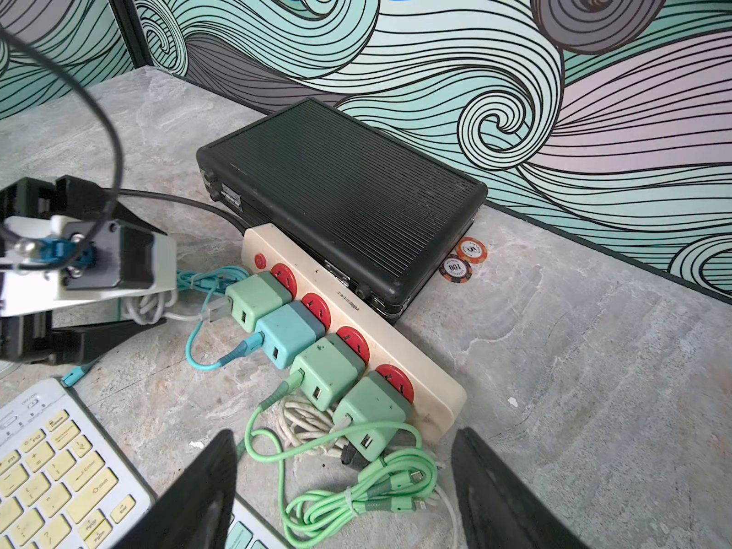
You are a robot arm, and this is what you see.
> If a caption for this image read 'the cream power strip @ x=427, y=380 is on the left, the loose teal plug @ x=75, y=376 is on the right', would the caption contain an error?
Yes.
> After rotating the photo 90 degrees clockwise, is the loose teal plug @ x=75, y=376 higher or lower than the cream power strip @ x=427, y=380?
Higher.
